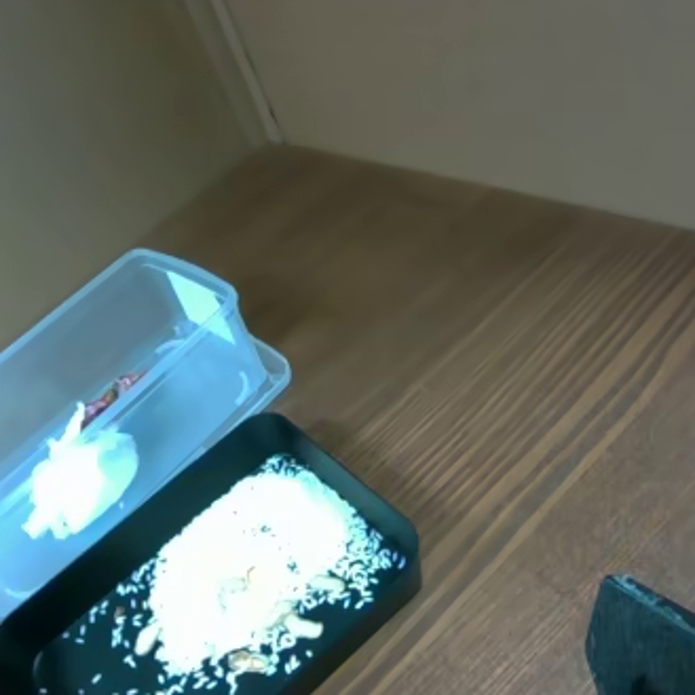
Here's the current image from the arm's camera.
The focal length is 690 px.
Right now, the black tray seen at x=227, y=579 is 39.9 cm from the gripper tips.
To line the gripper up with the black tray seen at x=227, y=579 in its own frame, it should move 2.5 cm left and 26.7 cm down.
